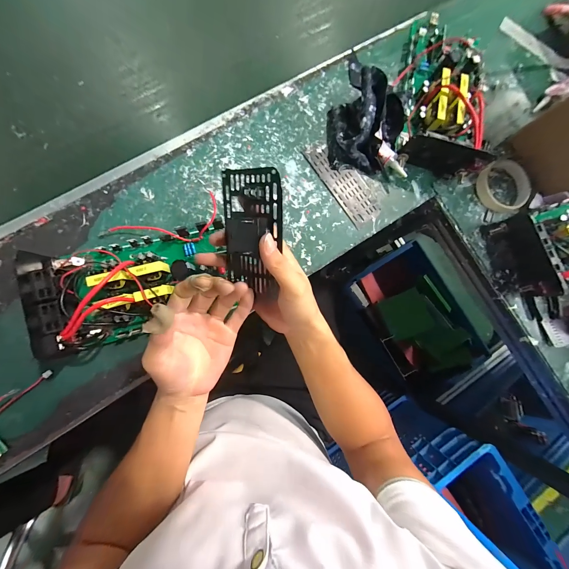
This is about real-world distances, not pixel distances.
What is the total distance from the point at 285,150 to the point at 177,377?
358 mm

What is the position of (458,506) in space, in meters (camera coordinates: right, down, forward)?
(0.445, 0.568, 0.615)

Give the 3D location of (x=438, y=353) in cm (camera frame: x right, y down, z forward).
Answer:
(58.4, 26.2, 91.3)

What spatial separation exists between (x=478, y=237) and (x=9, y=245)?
71.7 cm

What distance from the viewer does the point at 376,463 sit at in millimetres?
295

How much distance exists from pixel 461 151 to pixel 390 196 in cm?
11.7

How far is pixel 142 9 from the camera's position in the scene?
2.129ft

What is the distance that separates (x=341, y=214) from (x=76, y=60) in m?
0.85

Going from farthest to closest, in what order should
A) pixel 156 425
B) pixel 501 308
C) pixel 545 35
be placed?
1. pixel 545 35
2. pixel 501 308
3. pixel 156 425

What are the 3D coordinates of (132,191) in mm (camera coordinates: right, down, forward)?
(-226, -138, 356)

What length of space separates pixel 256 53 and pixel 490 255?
0.94 meters

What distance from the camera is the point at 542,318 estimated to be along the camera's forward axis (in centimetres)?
40.1

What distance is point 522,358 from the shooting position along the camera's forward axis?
0.44 meters

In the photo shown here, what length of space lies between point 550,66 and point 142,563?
0.91 m

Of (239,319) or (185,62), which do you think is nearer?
(239,319)

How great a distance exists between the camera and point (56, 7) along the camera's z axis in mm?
574

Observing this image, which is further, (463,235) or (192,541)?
(463,235)

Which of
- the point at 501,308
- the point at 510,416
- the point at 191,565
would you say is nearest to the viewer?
the point at 191,565

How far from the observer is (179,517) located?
0.24m

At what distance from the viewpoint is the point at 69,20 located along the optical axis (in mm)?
595

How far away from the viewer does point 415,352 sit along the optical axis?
946mm

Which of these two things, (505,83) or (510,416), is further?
(510,416)

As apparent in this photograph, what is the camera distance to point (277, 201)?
9.05 inches
